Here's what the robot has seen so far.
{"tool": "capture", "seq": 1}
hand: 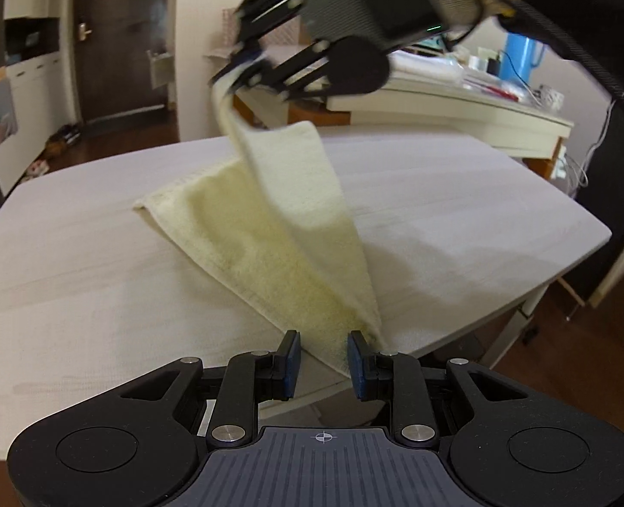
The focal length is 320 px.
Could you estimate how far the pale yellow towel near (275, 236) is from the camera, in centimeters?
about 24.0 centimetres
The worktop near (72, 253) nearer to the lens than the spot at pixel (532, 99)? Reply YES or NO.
YES
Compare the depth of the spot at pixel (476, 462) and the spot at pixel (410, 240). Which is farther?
the spot at pixel (410, 240)
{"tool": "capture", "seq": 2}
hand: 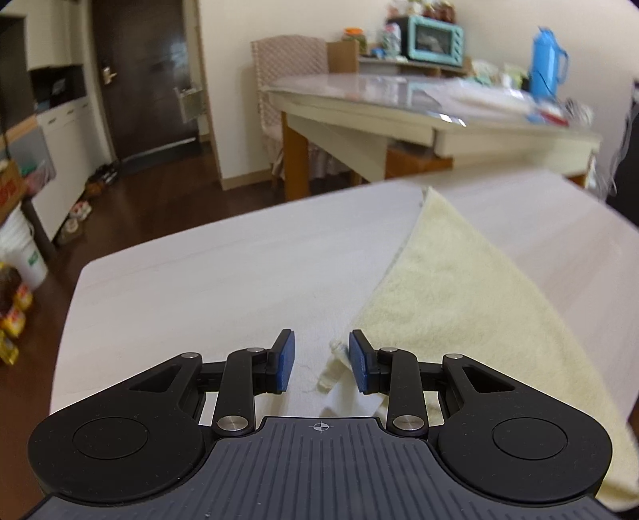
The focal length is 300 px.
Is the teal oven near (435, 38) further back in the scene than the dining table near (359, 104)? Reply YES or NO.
YES
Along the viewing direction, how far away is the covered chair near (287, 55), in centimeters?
about 133.1 centimetres
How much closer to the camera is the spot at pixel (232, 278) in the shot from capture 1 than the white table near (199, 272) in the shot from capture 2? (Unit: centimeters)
4.7 centimetres
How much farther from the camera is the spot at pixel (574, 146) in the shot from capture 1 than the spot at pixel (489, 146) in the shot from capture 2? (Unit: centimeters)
45.8 centimetres
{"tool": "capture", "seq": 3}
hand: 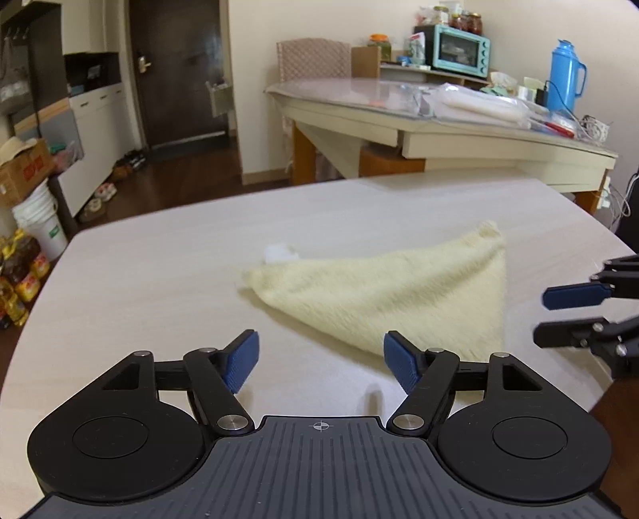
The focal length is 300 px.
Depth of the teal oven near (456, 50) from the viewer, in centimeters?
about 133.7 centimetres
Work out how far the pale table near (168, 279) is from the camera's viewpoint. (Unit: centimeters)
about 24.8 centimetres
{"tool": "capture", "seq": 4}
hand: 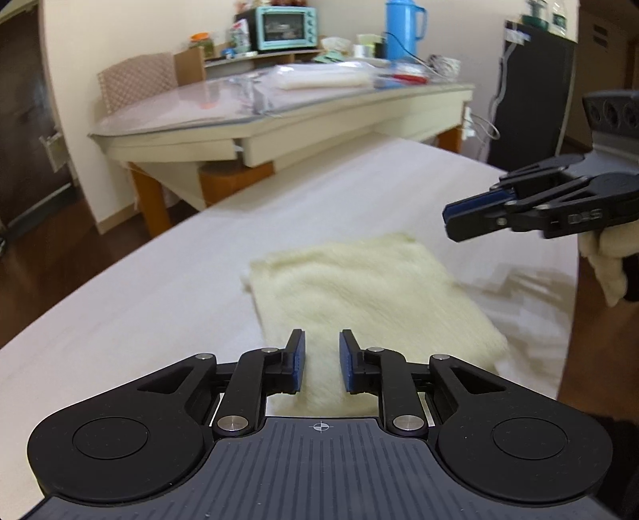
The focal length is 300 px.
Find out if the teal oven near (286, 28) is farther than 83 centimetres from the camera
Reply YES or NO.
YES
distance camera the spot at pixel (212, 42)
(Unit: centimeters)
about 126.2 centimetres
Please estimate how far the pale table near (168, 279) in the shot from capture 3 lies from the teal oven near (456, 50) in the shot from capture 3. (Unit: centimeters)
about 196.7 centimetres
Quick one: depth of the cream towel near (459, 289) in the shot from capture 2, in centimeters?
about 22.2 centimetres
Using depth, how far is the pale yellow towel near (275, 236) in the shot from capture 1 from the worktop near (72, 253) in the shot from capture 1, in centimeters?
about 17.5 centimetres
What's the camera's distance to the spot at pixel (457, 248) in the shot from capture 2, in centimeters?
about 26.2 centimetres
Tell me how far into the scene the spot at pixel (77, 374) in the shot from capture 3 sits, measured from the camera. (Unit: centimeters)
about 16.2 centimetres
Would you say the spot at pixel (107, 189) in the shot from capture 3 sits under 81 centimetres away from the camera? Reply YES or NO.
NO
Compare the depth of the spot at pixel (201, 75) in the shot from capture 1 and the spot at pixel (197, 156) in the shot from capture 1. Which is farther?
the spot at pixel (201, 75) in the shot from capture 1
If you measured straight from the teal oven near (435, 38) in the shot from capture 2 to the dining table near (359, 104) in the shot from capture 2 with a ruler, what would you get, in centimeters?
about 162.6 centimetres
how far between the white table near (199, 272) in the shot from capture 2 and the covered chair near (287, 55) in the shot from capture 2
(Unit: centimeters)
about 156.6 centimetres
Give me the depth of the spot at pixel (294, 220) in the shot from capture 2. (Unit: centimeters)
about 31.6 centimetres
